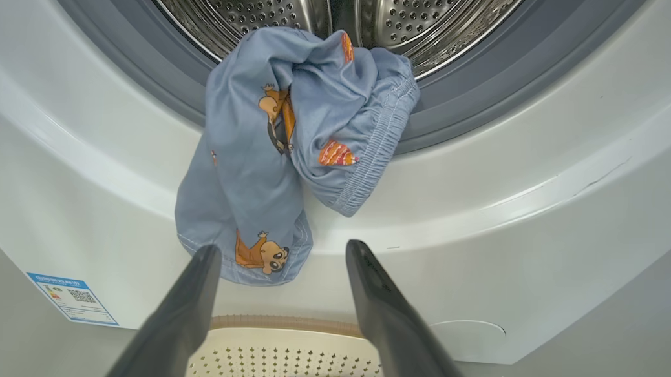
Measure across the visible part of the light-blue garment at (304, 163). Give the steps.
Physical size ≈ 10.2 cm
Edges: (206, 118), (369, 193)
Size in the image = √((369 - 206)² + (193 - 118)²) = 179 px
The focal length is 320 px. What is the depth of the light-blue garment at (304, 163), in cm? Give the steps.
Distance = focal length × physical size / size in the image = 320 × 10.2 / 179 = 18.2 cm
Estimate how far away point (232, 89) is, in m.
0.170
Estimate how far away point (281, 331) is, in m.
0.310
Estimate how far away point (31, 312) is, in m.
0.429
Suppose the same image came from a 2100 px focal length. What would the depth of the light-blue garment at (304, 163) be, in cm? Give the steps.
Distance = focal length × physical size / size in the image = 2100 × 10.2 / 179 = 119.7 cm
